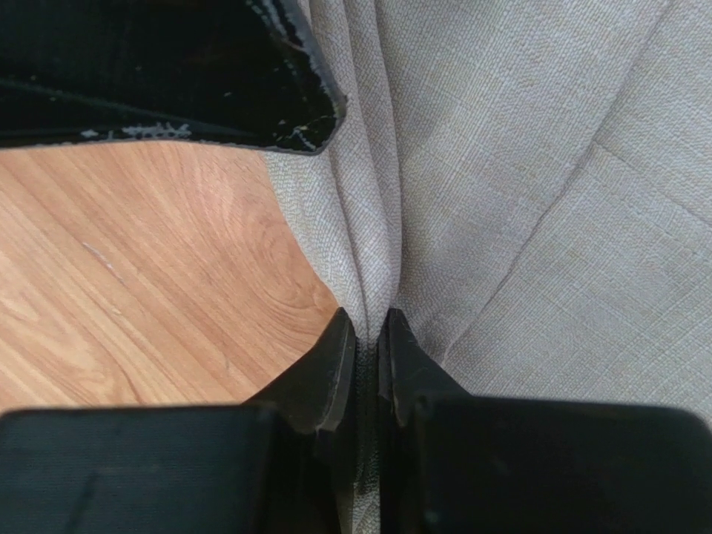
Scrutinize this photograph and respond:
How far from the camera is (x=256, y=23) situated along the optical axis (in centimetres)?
6.6

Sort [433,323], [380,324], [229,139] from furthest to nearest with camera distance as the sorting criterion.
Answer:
[433,323] → [380,324] → [229,139]

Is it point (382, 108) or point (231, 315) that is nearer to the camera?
point (382, 108)

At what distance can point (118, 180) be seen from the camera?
0.16 m

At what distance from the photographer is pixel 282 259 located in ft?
0.51

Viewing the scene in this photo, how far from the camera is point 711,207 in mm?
135

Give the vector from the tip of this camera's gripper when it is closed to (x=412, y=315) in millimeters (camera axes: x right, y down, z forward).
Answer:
(15, -1, 1)

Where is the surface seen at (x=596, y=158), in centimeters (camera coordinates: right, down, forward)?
(7.0, -3.1, 13.6)

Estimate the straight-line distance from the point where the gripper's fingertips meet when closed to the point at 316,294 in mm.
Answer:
19

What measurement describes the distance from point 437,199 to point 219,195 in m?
0.07

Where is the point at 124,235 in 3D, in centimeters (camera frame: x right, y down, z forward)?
(-7.7, -1.1, 16.1)

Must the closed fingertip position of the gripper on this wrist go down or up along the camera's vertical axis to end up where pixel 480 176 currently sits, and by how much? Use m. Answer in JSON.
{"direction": "up", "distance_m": 0.043}

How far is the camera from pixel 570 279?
144 millimetres

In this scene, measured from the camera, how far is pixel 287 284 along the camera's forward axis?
15.8cm

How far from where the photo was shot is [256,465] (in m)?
0.04

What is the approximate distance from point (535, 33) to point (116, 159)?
13.3 centimetres

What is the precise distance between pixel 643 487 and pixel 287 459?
2.9 cm

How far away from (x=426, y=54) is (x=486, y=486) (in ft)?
0.42

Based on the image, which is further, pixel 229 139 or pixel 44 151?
pixel 44 151

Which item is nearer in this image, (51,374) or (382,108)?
(382,108)

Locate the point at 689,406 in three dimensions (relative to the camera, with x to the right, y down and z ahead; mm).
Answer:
(104, 44, 145)

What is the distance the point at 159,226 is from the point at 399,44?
9.5cm

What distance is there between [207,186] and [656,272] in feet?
0.46

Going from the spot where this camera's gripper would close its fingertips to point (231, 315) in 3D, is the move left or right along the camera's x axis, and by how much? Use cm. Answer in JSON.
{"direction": "left", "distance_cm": 4.5}

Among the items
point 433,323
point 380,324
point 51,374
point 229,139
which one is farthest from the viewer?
point 51,374

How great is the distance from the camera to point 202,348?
167 millimetres

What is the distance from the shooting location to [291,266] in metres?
0.16
